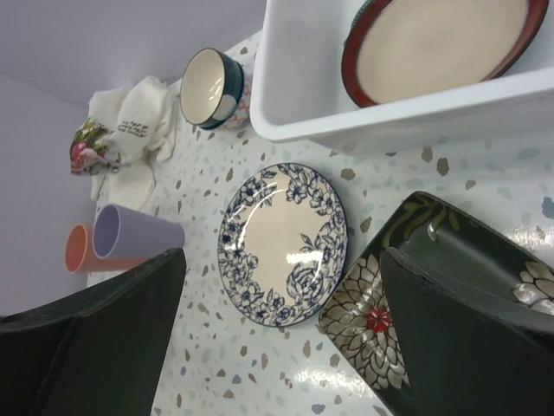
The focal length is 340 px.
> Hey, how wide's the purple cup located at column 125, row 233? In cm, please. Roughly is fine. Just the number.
7
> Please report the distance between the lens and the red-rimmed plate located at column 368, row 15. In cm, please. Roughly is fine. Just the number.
42
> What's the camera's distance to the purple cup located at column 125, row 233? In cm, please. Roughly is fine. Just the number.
52
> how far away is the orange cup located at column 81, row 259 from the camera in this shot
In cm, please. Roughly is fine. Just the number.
56
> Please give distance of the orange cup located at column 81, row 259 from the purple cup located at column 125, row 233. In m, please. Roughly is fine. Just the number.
0.11
